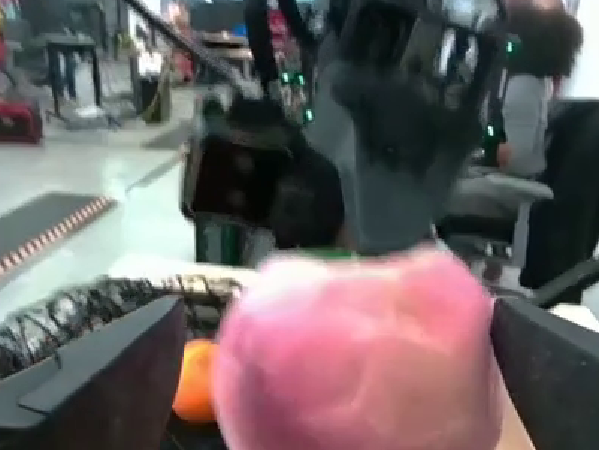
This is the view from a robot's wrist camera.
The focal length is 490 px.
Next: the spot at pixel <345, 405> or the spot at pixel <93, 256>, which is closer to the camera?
The spot at pixel <345, 405>.
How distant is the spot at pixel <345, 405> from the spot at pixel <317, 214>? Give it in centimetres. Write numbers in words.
Fourteen centimetres.
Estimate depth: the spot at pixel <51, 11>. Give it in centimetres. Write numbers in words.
Four hundred ninety-five centimetres.
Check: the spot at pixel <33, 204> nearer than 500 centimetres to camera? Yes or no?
Yes.
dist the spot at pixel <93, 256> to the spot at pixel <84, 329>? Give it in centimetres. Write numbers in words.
Two hundred thirty-three centimetres.
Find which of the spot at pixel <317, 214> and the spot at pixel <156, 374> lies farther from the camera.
The spot at pixel <317, 214>.
